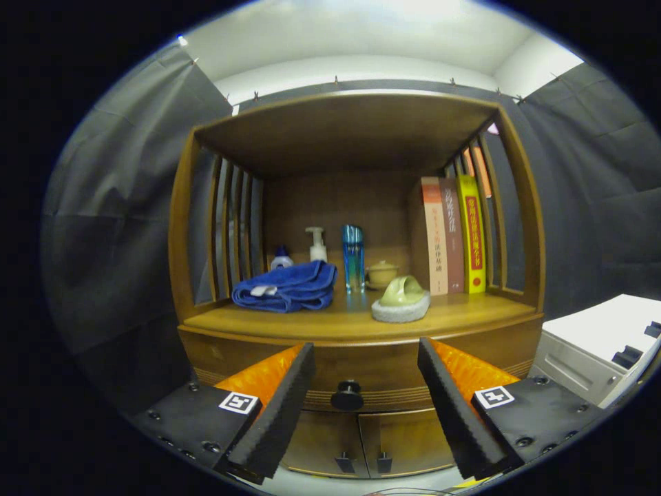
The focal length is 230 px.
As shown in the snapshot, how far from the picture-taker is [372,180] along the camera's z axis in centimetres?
62.8

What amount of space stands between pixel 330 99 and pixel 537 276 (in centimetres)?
45.1

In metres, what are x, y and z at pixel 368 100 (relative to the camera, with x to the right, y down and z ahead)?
(0.049, -0.285, 0.297)

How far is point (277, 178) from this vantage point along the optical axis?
2.147ft

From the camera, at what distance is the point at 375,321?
11.71 inches

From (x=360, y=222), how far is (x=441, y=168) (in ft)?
1.02

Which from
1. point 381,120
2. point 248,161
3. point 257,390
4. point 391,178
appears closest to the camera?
point 257,390

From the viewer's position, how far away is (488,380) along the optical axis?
0.223ft

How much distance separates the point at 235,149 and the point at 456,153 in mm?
539

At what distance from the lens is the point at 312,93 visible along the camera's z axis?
1120 mm

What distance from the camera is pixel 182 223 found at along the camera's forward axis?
0.33 metres

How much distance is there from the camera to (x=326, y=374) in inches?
9.60

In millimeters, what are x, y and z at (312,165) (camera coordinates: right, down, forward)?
(-56, -257, 580)

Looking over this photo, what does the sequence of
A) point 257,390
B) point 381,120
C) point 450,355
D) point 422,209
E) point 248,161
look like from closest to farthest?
point 257,390 → point 450,355 → point 381,120 → point 422,209 → point 248,161

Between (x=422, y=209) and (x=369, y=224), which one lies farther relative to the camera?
(x=369, y=224)

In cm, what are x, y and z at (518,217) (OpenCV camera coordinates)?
(89.9, -18.8, 80.3)

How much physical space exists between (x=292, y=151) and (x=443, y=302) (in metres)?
0.49

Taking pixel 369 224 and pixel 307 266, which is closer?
pixel 307 266

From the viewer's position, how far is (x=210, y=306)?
384mm

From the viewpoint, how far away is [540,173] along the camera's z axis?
2.649 feet

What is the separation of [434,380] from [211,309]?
1.370 feet

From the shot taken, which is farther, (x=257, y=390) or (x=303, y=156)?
(x=303, y=156)

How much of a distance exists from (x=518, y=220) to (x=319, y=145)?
988 millimetres
